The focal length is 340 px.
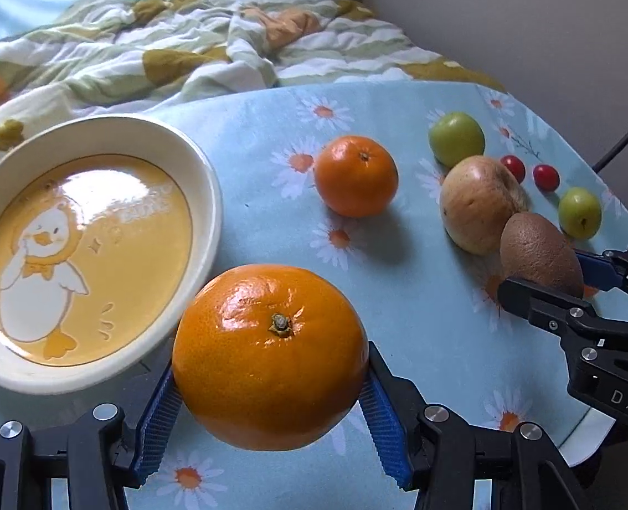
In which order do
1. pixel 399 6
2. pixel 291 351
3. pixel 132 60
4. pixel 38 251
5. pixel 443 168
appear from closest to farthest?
1. pixel 291 351
2. pixel 38 251
3. pixel 443 168
4. pixel 132 60
5. pixel 399 6

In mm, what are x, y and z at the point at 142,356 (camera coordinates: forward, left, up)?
(134, 76, -46)

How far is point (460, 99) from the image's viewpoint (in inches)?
15.09

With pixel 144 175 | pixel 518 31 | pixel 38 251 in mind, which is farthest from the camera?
pixel 518 31

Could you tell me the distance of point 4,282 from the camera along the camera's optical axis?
0.505 ft

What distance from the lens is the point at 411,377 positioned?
0.190m

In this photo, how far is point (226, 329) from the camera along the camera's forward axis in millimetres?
80

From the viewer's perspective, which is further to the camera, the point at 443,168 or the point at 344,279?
the point at 443,168

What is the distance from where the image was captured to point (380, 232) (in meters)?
0.241

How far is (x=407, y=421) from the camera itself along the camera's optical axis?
7.6cm

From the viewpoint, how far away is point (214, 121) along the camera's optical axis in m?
0.270

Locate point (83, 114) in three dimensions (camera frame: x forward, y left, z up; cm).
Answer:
(48.7, 41.8, 26.6)

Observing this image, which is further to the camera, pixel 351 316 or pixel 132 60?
pixel 132 60

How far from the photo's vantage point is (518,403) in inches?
7.55

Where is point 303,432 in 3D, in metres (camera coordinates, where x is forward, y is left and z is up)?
(0.080, 0.002, -0.046)

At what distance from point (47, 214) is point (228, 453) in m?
0.200

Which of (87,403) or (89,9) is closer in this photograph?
(87,403)

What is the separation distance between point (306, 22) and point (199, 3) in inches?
13.11

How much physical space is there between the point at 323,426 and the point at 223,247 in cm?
15.0

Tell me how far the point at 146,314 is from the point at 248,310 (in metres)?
0.117

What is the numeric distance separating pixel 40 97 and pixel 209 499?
2.302 feet

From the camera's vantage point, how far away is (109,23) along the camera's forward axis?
2.189 ft

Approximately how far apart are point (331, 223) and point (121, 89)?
1.841 ft
